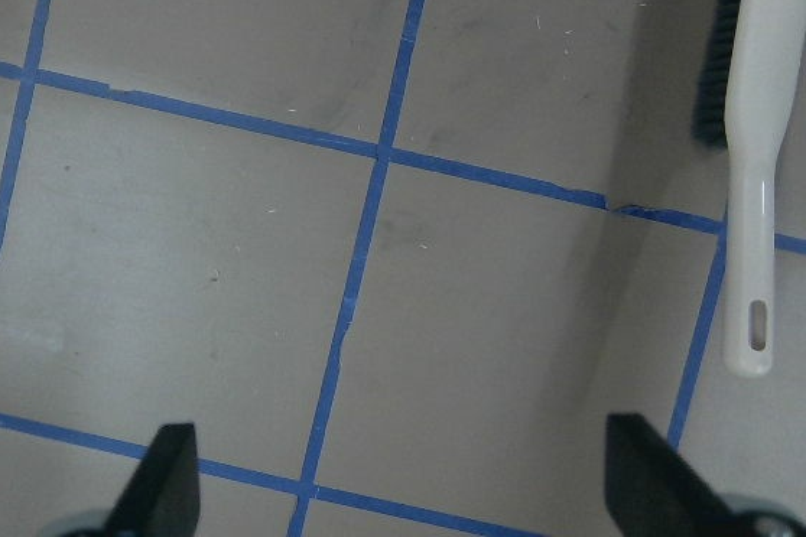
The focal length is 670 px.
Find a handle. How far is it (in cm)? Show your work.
Location: (746, 348)
Opposite edges: (748, 162), (748, 376)
Size in the image = 376 - 162 = 214 px
True size: about 12.2 cm
Distance = focal length * true size / size in the image = 670 * 12.2 / 214 = 38.2 cm
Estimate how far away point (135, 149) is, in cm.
45.2
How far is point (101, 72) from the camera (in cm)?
45.0
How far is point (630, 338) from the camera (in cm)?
45.5
